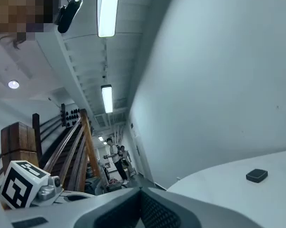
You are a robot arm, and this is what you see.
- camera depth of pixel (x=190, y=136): 99 centimeters
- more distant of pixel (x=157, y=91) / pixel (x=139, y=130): pixel (x=139, y=130)
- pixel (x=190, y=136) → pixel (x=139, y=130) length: 174 centimeters
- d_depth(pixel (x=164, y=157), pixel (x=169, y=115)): 31 centimeters
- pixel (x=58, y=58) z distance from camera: 117 centimeters
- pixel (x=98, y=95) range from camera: 263 centimeters
